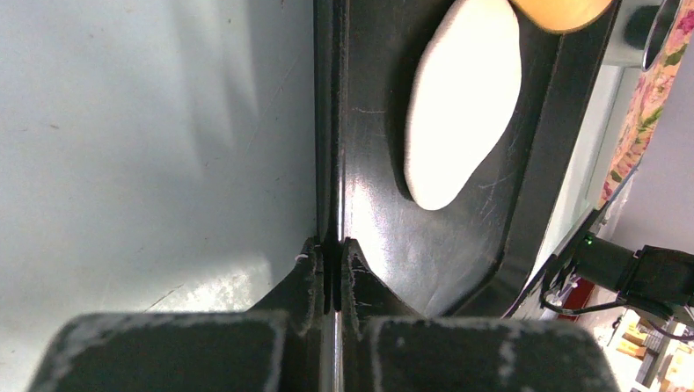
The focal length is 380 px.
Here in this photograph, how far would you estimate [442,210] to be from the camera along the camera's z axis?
0.728 ft

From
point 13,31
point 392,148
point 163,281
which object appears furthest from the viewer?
point 392,148

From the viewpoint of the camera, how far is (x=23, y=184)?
7.9 centimetres

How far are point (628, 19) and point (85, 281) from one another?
376 millimetres

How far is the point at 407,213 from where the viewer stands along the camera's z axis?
0.195 m

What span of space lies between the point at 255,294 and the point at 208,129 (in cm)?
6.6

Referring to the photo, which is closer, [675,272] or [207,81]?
[207,81]

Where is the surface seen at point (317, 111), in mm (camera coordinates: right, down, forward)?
(-10, -29, 128)

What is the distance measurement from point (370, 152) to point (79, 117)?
0.101m

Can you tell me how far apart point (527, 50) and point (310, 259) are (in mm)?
190

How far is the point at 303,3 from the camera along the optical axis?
4.41 inches

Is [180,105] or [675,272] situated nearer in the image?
[180,105]

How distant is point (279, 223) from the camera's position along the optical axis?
5.37 inches

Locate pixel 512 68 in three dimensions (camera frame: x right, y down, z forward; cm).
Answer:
(9.0, -7.0, 20.8)

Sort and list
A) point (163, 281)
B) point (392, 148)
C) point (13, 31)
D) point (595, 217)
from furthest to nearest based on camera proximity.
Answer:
point (595, 217)
point (392, 148)
point (163, 281)
point (13, 31)

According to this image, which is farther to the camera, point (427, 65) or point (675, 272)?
point (675, 272)

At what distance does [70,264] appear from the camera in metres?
0.092

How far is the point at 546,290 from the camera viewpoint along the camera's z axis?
513mm

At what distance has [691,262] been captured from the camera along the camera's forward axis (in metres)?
0.454

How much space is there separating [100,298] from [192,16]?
78mm

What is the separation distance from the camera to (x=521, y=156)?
0.280m

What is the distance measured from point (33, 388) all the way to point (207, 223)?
0.283 feet

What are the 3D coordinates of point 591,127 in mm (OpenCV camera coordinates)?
(253, -72, 395)
